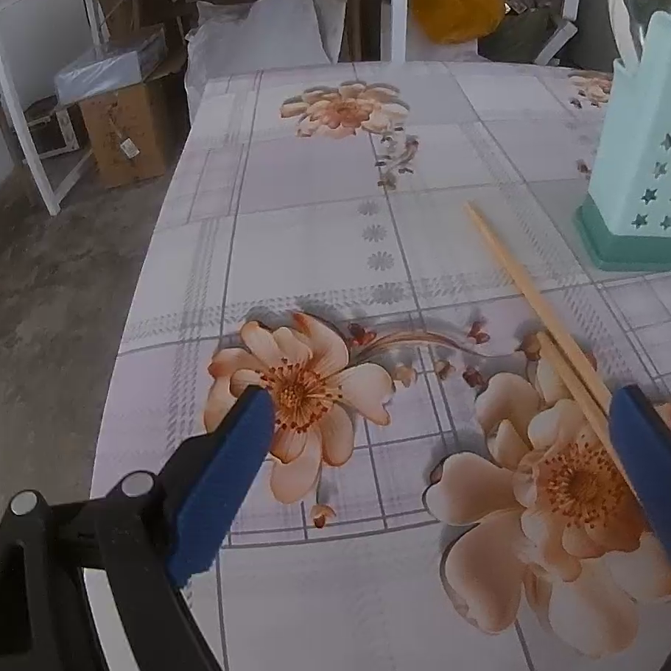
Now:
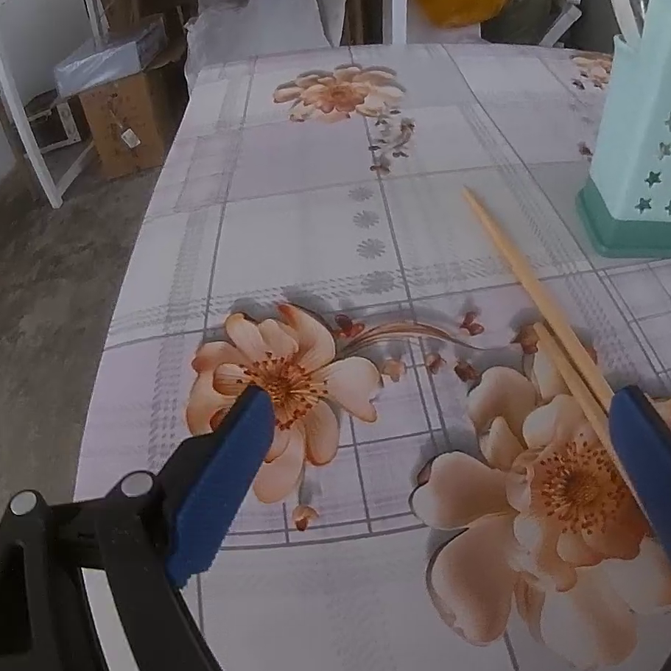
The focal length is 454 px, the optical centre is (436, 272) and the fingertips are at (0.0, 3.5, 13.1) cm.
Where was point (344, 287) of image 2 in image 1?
[355, 297]
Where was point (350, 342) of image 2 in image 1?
[362, 349]
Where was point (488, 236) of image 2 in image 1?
[491, 249]
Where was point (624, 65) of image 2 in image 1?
[623, 89]
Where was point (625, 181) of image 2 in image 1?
[622, 198]
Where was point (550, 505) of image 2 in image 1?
[555, 502]
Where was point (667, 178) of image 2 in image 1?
[663, 196]
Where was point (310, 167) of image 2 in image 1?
[318, 181]
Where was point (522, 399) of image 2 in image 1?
[526, 403]
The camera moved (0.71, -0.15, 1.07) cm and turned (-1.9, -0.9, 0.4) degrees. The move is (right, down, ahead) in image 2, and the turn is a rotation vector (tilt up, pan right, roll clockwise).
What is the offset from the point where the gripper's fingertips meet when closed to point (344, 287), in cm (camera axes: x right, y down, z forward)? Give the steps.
In image 1: (355, 297)
Lens distortion: small
Without the rotation = (355, 297) rotated by (1.9, 0.9, -0.4) degrees = (363, 282)
Disparity in x = 363 - 344 = 19 px
Pixels from centre = 363 - 436 = -73 px
Depth = (focal length × move right - pixels from centre × move ahead) / disparity = (454 × 0.71 - (-73) × 1.07) / 19 = (322.34 - (-78.11)) / 19 = 400.45 / 19 = 21.1 cm
Right of the camera = (x - centre x) × depth / focal length = (344 - 436) × 21.1 / 454 = -4.3 cm
Down from the camera = (y - centre y) × depth / focal length = (287 - 272) × 21.1 / 454 = 0.7 cm
Offset = (right, down, depth) - fingertips = (-4.3, 0.7, 21.1) - (0.0, 3.5, 13.1) = (-4.3, -2.8, 8.0) cm
Is that point where the fingertips would close? no
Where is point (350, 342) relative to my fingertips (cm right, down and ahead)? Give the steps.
In image 1: (362, 349)
Lens distortion: small
Without the rotation = (362, 349) rotated by (1.9, 0.9, -0.4) degrees = (370, 334)
Disparity in x = 370 - 350 = 20 px
Pixels from centre = 370 - 436 = -66 px
Depth = (focal length × move right - pixels from centre × move ahead) / disparity = (454 × 0.71 - (-66) × 1.07) / 20 = (322.34 - (-70.62)) / 20 = 392.96 / 20 = 19.6 cm
Right of the camera = (x - centre x) × depth / focal length = (350 - 436) × 19.6 / 454 = -3.7 cm
Down from the camera = (y - centre y) × depth / focal length = (342 - 272) × 19.6 / 454 = 3.0 cm
Offset = (right, down, depth) - fingertips = (-3.7, 3.0, 19.6) - (0.0, 3.5, 13.1) = (-3.7, -0.5, 6.5) cm
Is that point where the fingertips would close? no
